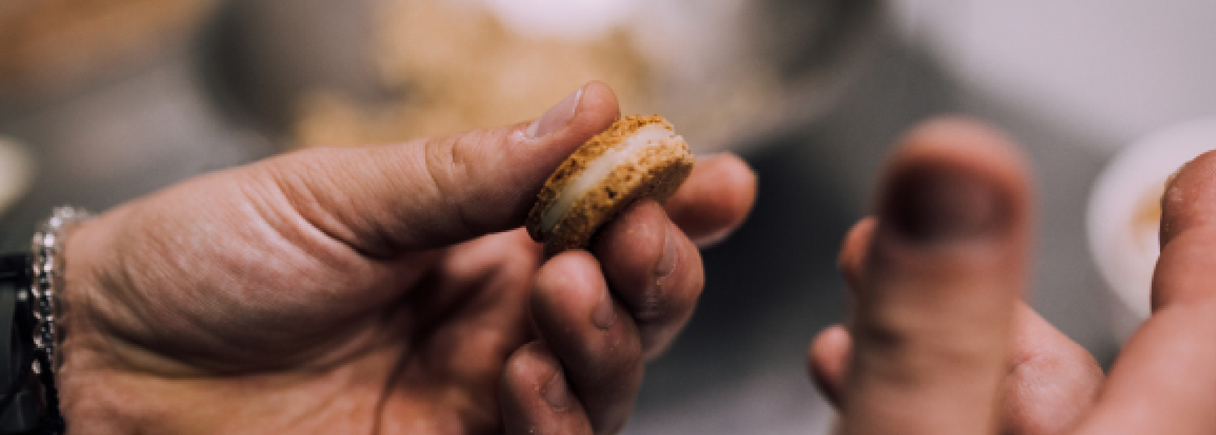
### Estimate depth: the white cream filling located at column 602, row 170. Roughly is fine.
Measured from the camera, the white cream filling located at column 602, row 170 is 0.14 meters away.

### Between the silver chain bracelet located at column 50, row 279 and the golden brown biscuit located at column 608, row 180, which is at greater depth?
Depth comparison of the silver chain bracelet located at column 50, row 279 and the golden brown biscuit located at column 608, row 180: the farther is the silver chain bracelet.

